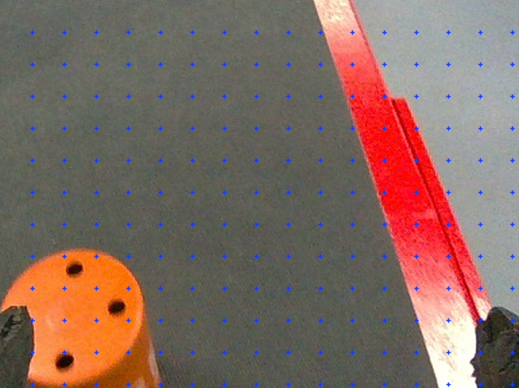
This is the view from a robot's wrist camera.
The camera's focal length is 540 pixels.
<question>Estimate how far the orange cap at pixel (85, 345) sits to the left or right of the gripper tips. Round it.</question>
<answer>4 cm left</answer>
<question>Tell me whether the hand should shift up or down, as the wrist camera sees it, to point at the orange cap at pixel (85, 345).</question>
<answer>down</answer>
